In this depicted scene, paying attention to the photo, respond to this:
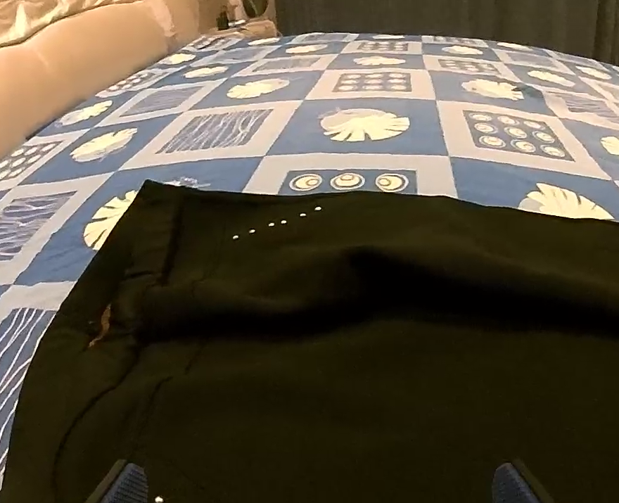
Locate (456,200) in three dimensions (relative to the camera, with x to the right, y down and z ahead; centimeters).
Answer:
(14.4, -5.5, 41.4)

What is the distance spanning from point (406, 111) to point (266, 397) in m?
0.552

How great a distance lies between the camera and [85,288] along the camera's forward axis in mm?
338

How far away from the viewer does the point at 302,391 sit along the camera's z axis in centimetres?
25.0

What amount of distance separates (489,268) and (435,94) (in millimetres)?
560

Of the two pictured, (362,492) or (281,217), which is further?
(281,217)

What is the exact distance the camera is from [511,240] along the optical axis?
1.173ft

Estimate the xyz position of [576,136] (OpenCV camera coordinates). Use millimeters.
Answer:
(424, -209, 592)

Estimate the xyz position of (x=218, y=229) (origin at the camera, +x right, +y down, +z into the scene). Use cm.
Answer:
(-8.4, -2.2, 39.8)

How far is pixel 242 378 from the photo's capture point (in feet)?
0.863

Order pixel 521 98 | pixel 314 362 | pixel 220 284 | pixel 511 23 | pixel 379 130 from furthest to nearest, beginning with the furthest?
pixel 511 23
pixel 521 98
pixel 379 130
pixel 220 284
pixel 314 362

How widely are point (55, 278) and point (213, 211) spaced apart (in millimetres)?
177

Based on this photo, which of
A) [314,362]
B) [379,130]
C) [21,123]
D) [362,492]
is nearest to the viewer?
[362,492]

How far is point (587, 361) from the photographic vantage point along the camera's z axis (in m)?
0.237

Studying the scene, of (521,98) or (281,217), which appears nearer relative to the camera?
(281,217)

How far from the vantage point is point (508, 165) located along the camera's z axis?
1.619 ft

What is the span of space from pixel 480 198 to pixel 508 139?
20.8cm

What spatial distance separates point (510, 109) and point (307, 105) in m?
0.353

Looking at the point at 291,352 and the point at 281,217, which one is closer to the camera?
the point at 291,352

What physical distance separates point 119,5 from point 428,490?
161.8cm

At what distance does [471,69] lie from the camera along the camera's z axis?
93.7cm

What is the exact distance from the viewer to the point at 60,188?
0.582 metres

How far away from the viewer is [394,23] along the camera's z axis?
8.680 feet
